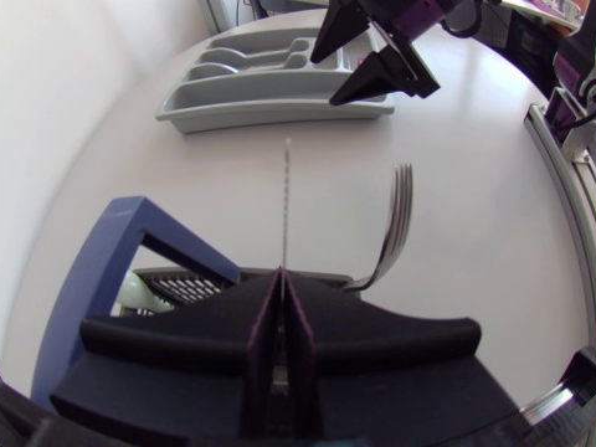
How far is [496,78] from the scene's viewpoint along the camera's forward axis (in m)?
0.387

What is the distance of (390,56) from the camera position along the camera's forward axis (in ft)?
0.621

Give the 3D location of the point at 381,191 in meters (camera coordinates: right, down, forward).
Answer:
(0.095, -0.035, 0.309)

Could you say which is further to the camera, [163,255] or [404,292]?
[404,292]

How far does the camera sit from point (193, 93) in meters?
0.424

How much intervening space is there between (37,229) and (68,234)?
0.142 m

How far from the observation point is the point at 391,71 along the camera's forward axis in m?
0.191

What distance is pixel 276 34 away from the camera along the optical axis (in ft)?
1.607

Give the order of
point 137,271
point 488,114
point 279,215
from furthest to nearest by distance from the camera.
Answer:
1. point 488,114
2. point 279,215
3. point 137,271

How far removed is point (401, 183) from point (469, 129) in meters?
0.330

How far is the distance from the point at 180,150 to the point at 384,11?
0.354m

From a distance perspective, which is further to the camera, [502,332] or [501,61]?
[501,61]

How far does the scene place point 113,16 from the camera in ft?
1.627

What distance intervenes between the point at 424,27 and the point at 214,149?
1.056 ft

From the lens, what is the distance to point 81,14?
38.8 cm

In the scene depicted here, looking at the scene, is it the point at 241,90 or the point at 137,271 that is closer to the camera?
the point at 137,271

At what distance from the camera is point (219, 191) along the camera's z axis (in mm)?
350

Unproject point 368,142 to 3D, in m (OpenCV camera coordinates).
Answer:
(0.093, -0.105, 0.349)

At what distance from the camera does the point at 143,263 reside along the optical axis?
0.313 m

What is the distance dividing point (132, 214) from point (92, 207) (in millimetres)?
426

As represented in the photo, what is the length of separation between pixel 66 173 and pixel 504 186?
80.0cm

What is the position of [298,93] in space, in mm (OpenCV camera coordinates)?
(3, -205, 413)

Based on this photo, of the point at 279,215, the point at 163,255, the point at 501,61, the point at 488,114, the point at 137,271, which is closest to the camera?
the point at 163,255
